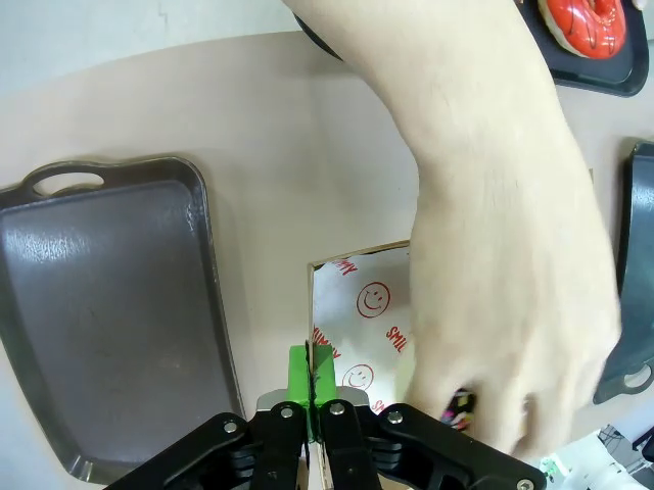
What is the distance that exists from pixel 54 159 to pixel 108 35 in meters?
0.134

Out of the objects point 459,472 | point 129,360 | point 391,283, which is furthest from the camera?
point 129,360

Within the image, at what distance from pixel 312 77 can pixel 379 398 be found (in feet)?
0.885

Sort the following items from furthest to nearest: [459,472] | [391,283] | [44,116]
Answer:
[44,116] → [391,283] → [459,472]

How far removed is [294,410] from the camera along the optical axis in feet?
0.340

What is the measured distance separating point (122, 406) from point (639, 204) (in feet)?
2.259

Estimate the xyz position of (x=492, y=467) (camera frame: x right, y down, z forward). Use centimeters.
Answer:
(4.1, 5.2, 7.2)

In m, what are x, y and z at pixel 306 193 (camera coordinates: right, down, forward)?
(-0.013, -0.054, 0.333)

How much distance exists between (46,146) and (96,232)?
107 millimetres

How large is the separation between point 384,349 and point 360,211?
199 millimetres

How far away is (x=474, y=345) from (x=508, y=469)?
53mm

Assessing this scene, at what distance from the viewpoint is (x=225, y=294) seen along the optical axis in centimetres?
34.8

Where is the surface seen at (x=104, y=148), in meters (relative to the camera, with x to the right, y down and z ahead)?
(-0.203, -0.098, 0.299)

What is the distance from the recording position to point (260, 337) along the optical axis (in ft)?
1.190

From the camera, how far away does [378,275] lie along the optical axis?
0.511 feet

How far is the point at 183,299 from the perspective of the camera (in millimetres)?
338

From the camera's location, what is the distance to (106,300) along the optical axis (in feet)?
1.083

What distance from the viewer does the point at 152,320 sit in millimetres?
340

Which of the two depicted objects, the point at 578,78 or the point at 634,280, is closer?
the point at 578,78

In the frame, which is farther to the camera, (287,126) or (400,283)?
(287,126)

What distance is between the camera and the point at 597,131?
0.344m

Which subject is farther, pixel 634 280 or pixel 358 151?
pixel 634 280

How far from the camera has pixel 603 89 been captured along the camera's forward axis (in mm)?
323
